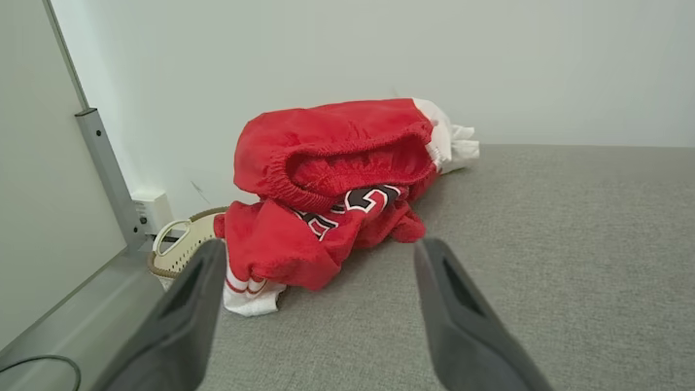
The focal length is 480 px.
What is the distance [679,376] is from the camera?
228mm

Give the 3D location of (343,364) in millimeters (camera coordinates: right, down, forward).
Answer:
(-3, 96, 268)

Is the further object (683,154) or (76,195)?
(76,195)

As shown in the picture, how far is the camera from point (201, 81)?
2.650ft

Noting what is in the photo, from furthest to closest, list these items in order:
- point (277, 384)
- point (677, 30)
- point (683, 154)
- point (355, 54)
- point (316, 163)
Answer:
point (355, 54), point (677, 30), point (683, 154), point (316, 163), point (277, 384)

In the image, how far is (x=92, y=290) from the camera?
2.875ft

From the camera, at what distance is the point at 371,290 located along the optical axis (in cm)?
31.4

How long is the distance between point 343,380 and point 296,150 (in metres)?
0.15

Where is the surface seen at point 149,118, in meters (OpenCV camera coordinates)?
(-0.382, -0.148, 0.885)

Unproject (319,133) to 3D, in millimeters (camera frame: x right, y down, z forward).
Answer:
(-22, -46, 353)

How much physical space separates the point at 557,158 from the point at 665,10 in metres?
0.25

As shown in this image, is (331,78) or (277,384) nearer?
(277,384)

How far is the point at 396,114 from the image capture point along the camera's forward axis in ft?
1.24

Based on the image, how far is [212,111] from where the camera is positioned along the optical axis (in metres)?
0.83

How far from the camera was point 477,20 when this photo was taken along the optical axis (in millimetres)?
623

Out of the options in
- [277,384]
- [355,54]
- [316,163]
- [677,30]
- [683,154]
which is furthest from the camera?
[355,54]

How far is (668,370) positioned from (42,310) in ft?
2.83

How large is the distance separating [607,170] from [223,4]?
0.59 meters

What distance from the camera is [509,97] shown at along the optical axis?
64.8 centimetres

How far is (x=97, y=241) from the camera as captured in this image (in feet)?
2.82

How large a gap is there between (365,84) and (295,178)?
416 mm

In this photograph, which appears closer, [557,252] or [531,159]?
[557,252]

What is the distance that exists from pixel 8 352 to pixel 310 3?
0.72 meters
